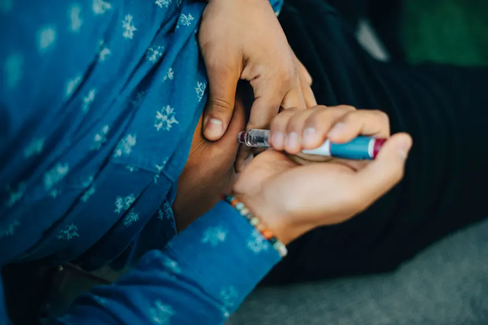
[request] Is the sleeve cuff seen at 224,254 nearer to the camera than the surface at 344,45, or the other way round?
[reply] sleeve cuff seen at 224,254
[request] How far does the camera sit from the insulin pen seen at 325,149 in cm? Just the number.
[reply] 56.5
[request] What's the range from the camera to the beaded bracelet seen at 256,224 in cm? Just the number.
[reply] 58.0
[request] From the insulin pen seen at 325,149, how far is the beaded bracelet seen at 256,224 in cm? Just the number.
[reply] 9.5
[request] Out of the surface at 232,139 and the surface at 301,210, which one is the farther away?
[reply] surface at 232,139
[request] Estimate how far the surface at 344,45 lies from the sleeve cuff seen at 224,254 in the physical scene. In cm, please. Just the number.
[reply] 40.6
[request] Report the depth value at the surface at 197,62. In cm, please. Just the number.
[reply] 64.9
[request] Quick check: how far is the surface at 197,62 from the surface at 301,210 in cm? Just the number.
[reply] 19.5
